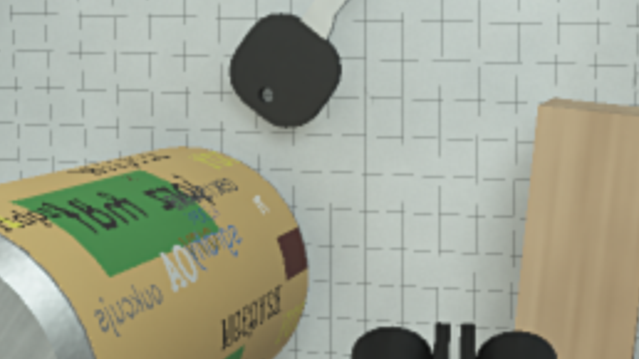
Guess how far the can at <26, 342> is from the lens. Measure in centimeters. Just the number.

20.7

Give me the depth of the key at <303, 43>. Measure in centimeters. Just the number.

31.0

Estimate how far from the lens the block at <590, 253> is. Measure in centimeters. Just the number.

26.4

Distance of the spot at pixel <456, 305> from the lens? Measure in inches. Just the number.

12.2

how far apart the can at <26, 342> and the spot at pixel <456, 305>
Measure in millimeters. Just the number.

133

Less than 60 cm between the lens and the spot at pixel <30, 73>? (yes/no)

yes

